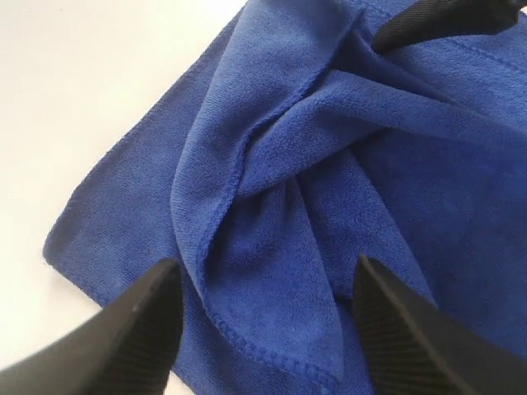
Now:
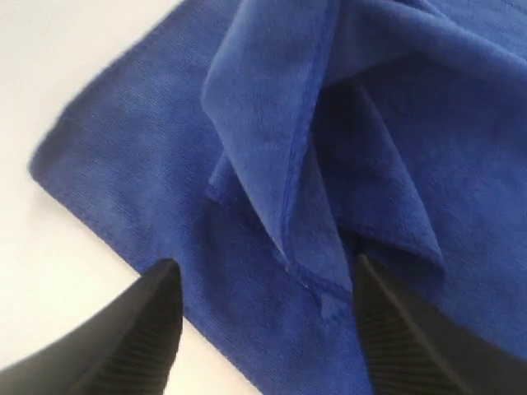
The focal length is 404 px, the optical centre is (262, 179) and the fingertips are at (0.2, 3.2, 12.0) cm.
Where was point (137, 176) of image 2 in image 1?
[143, 253]
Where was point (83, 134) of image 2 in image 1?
[92, 215]
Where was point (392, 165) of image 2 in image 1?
[384, 227]
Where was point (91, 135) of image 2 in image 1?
[100, 216]
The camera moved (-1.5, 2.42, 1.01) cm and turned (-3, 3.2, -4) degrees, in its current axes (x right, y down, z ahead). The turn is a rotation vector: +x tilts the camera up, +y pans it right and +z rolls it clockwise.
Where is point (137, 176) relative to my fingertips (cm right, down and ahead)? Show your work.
Match in image 1: (143, 253)
Lens distortion: small
With the camera's turn undone = (143, 253) rotated by (3, -3.2, 4) degrees = (115, 223)
Parallax in y = 223 - 176 = 47 px
Pixels from centre = 223 - 179 = 44 px
Depth = (focal length * move down - pixels from centre * move ahead) / parallax = (404 * 2.42 - 44 * 1.01) / 47 = (977.68 - 44.44) / 47 = 933.24 / 47 = 19.9 cm
Right of the camera = (x - centre x) * depth / focal length = (137 - 262) * 19.9 / 404 = -6.2 cm
Down from the camera = (y - centre y) * depth / focal length = (176 - 179) * 19.9 / 404 = -0.1 cm
From the fingertips = (right, down, depth) - fingertips = (-6.2, -0.1, 19.9) - (0.2, 3.2, 12.0) = (-6.4, -3.3, 7.9) cm
Is that point where the fingertips would close? no
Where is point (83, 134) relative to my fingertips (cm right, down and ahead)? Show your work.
Match in image 1: (92, 215)
Lens distortion: small
With the camera's turn undone = (92, 215) rotated by (3, -3.2, 4) degrees = (64, 181)
Parallax in y = 181 - 134 = 47 px
Pixels from centre = 181 - 179 = 2 px
Depth = (focal length * move down - pixels from centre * move ahead) / parallax = (404 * 2.42 - 2 * 1.01) / 47 = (977.68 - 2.02) / 47 = 975.66 / 47 = 20.8 cm
Right of the camera = (x - centre x) * depth / focal length = (83 - 262) * 20.8 / 404 = -9.2 cm
Down from the camera = (y - centre y) * depth / focal length = (134 - 179) * 20.8 / 404 = -2.3 cm
From the fingertips = (right, down, depth) - fingertips = (-9.2, -2.3, 20.8) - (0.2, 3.2, 12.0) = (-9.4, -5.5, 8.8) cm
Is that point where the fingertips would close? no
